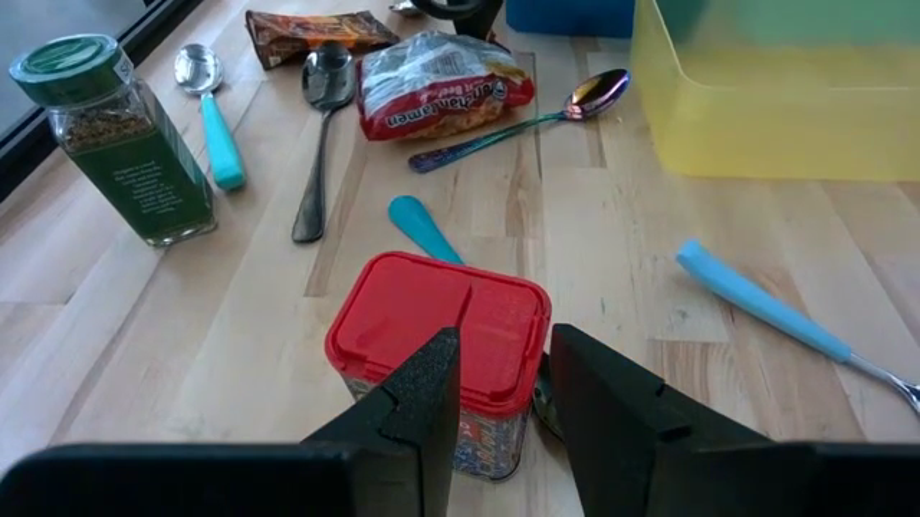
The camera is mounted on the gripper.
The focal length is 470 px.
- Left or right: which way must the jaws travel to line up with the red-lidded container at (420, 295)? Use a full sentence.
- Relative to the gripper, the red-lidded container at (420, 295) is on the left.
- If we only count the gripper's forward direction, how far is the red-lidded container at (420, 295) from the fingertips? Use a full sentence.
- Moving straight along its axis, the tool tip reaches the level of the red-lidded container at (420, 295) after 4.1 centimetres.
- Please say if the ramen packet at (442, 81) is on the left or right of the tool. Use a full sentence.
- Relative to the end effector, the ramen packet at (442, 81) falls on the left.
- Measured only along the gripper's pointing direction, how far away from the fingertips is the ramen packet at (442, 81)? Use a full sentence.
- The remaining forward travel before the fingers are even with the ramen packet at (442, 81) is 23.2 centimetres.
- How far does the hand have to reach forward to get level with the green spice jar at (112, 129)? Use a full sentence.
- In the pointing direction, the distance still to close between the jaws and the green spice jar at (112, 129) is 13.3 centimetres.
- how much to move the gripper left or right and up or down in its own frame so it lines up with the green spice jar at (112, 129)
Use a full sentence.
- The in-plane displacement from the gripper axis to the green spice jar at (112, 129) amounts to 18.0 centimetres left and 4.0 centimetres up.
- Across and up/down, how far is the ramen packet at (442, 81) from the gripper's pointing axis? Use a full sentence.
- The alignment correction needed for the ramen packet at (442, 81) in the tool frame is 2.5 centimetres left and 6.4 centimetres up.
